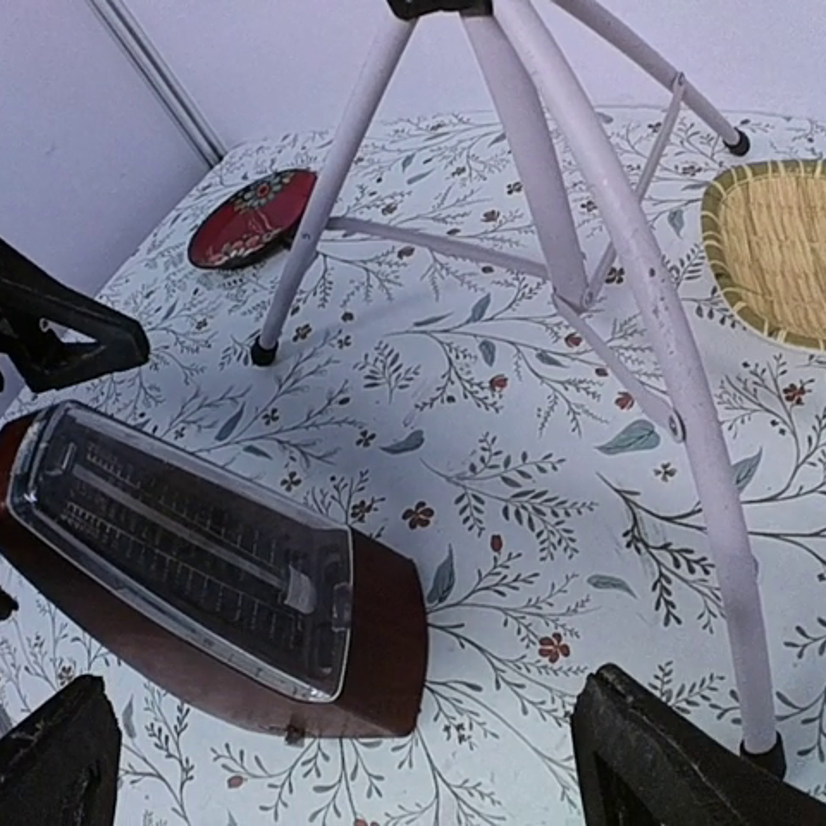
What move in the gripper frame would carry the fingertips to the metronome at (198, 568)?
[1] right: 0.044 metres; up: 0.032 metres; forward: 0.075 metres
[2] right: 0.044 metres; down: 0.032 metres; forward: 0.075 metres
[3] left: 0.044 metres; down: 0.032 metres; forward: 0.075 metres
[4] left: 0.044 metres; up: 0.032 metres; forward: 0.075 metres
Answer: 3
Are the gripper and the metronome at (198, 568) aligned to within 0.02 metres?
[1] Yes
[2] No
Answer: 2
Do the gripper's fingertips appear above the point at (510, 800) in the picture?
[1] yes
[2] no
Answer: 1
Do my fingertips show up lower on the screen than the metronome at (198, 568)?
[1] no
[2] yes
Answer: 2
